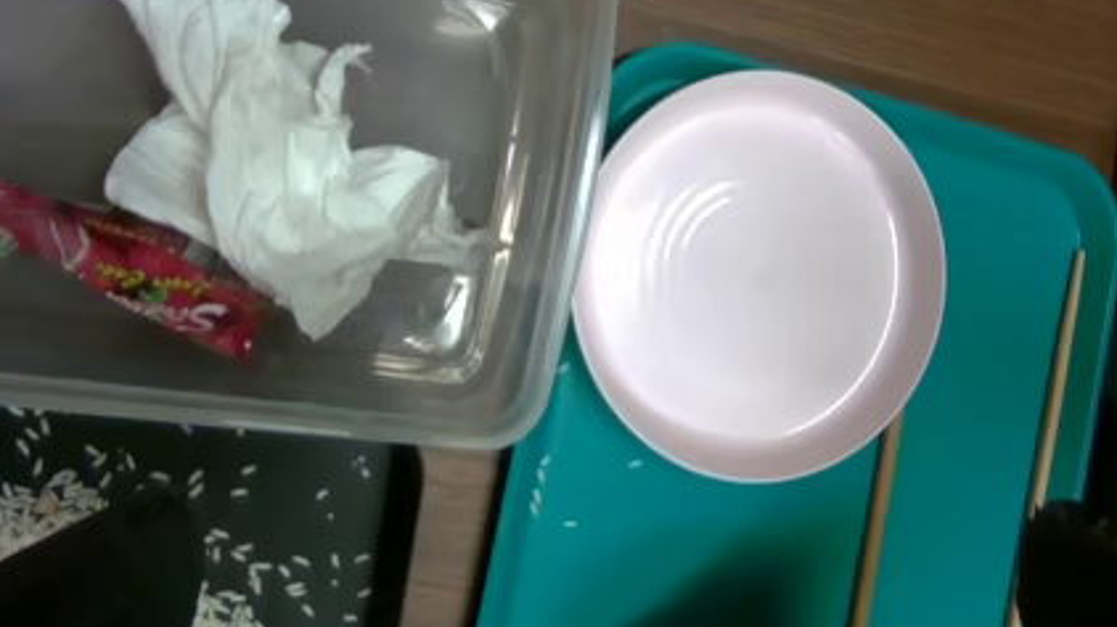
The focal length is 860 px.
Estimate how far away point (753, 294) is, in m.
0.41
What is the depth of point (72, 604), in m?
0.07
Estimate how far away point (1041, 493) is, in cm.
45.1
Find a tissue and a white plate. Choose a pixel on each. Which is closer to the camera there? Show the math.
Tissue: at (244, 170), depth ≈ 30.1 cm
White plate: at (760, 289), depth ≈ 40.8 cm
Compare the depths: 30.1 < 40.8
Closer to the camera: tissue
